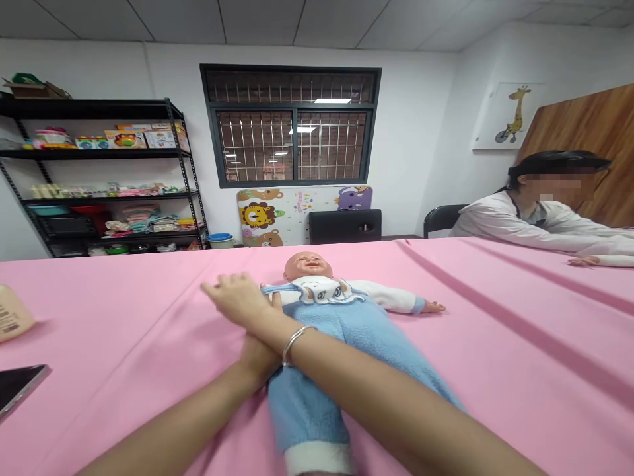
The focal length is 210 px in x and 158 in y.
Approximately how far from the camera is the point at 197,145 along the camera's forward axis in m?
1.850

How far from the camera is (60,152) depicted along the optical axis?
1573 mm

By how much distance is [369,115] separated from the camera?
91.72 inches

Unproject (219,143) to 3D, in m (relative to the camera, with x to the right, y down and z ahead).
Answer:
(-0.959, -1.248, 1.950)

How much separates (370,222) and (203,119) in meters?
2.348

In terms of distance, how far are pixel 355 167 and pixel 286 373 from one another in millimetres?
2726

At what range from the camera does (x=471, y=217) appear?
1242 millimetres

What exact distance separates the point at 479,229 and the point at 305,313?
1.236 m

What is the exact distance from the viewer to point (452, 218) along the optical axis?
144.8 centimetres

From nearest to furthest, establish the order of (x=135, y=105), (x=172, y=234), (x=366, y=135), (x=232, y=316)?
1. (x=232, y=316)
2. (x=135, y=105)
3. (x=172, y=234)
4. (x=366, y=135)

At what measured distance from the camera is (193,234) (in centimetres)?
203.2

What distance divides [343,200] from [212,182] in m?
1.505

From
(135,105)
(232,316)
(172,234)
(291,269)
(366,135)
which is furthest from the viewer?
(366,135)

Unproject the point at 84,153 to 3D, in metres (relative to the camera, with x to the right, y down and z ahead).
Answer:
(-2.211, -1.086, 1.651)

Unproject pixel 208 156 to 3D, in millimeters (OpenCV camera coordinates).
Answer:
(-1075, -1075, 1929)

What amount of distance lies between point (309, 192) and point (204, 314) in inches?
85.72

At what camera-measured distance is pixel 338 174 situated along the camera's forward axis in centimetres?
264.3

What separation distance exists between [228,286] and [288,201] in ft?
6.895

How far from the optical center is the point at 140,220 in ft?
6.493

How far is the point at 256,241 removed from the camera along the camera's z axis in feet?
7.571

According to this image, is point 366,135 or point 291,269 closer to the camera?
point 291,269
